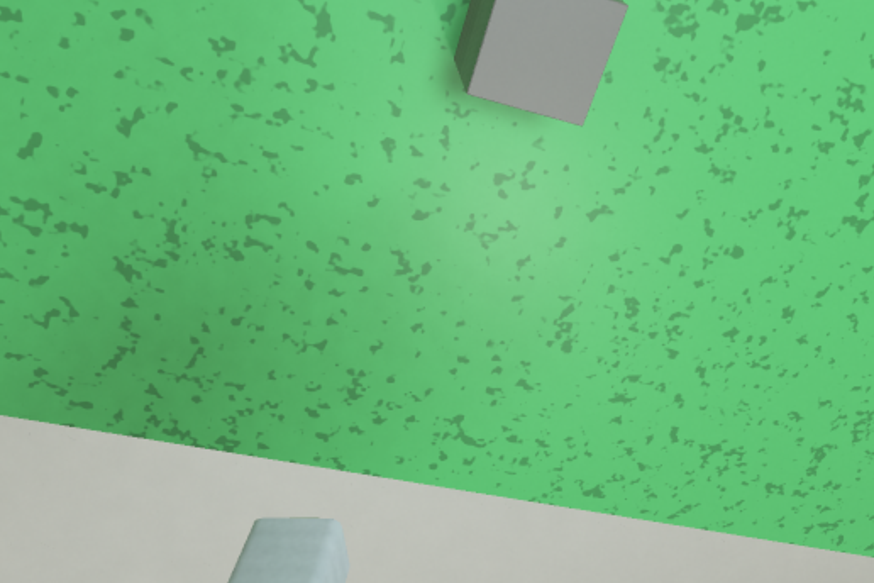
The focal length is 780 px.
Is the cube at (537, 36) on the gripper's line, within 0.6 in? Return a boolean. false
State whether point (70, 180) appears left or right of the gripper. Going by the photo, left.
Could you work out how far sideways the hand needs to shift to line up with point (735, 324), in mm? It comes to 68 mm to the right.
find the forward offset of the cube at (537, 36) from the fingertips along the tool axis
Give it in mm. Approximately 187 mm.
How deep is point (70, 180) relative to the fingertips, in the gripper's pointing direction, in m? It's 0.194 m.
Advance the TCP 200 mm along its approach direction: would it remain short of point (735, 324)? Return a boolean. true
